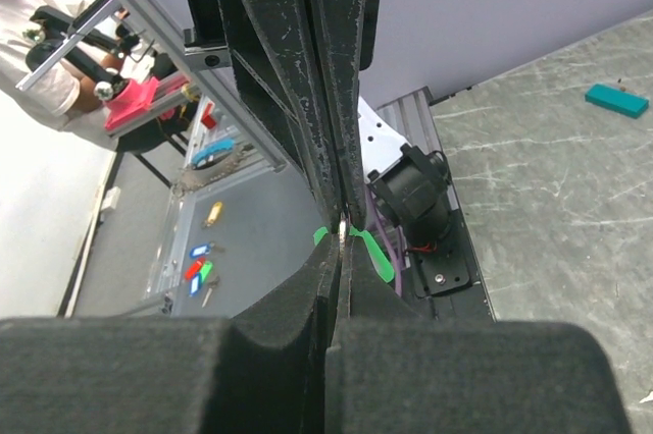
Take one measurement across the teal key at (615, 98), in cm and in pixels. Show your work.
Actual size ≈ 7.6 cm
Edge pixels: (589, 89), (645, 109)
Apparent size = √((645 - 589)² + (109 - 89)²) = 59 px
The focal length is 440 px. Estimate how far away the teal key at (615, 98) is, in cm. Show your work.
Depth = focal length · actual size / apparent size = 440 · 7.6 / 59 = 56.7 cm
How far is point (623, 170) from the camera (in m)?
0.534
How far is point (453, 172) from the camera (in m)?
0.652
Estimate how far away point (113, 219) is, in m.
2.632
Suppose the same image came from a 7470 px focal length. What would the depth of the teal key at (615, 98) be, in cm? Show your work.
Depth = focal length · actual size / apparent size = 7470 · 7.6 / 59 = 962.2 cm
